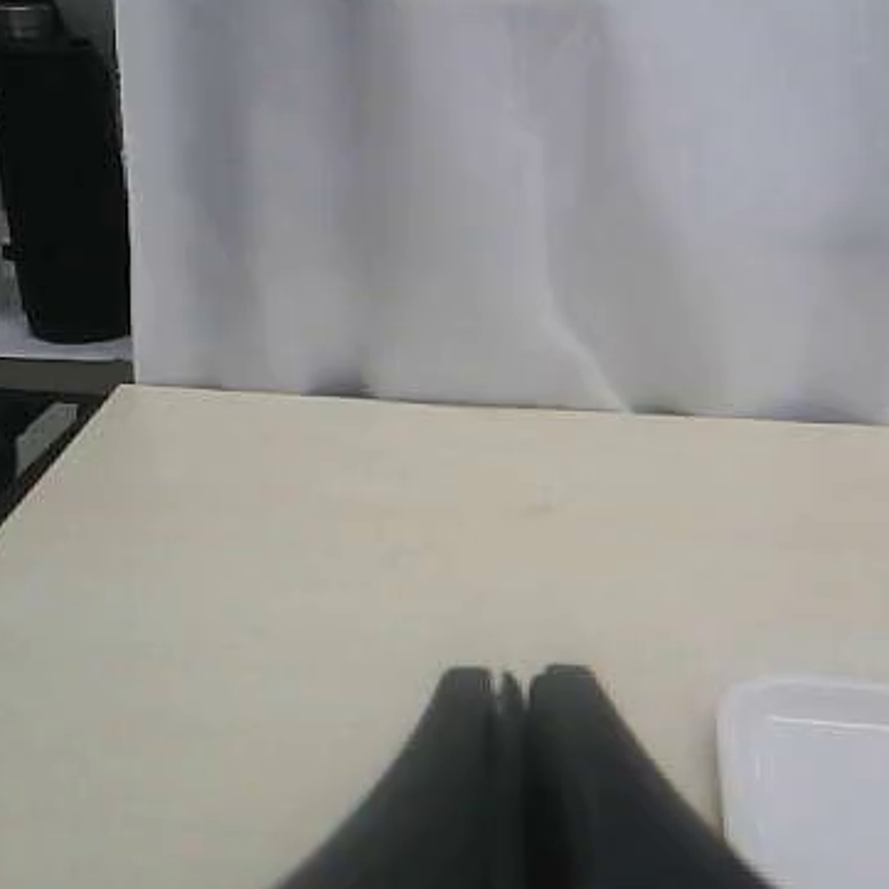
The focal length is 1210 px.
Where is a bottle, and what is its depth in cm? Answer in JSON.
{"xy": [48, 80], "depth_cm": 72.1}
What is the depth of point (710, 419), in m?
0.698
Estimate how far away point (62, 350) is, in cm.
77.7
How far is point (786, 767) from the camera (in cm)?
43.3
